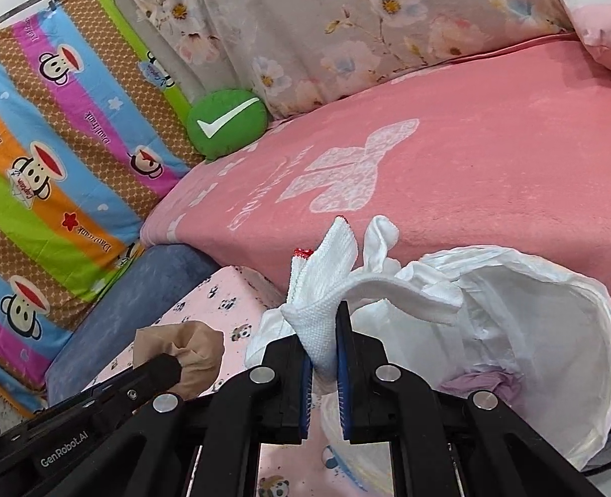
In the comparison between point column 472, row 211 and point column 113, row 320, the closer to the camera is point column 472, row 211.
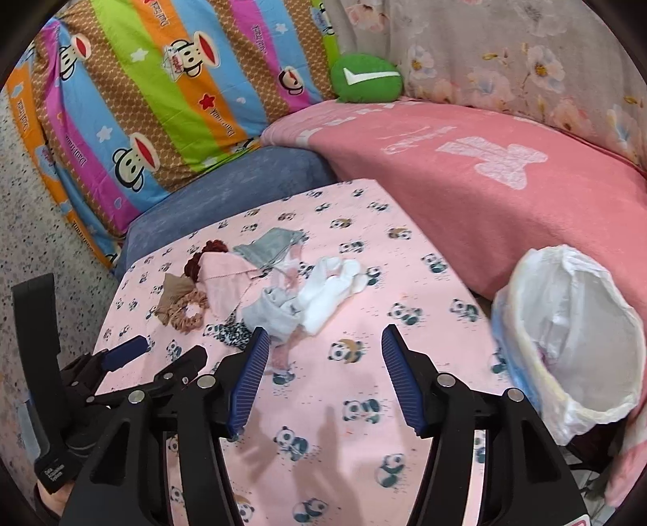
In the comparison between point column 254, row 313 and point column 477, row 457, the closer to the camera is point column 477, row 457.
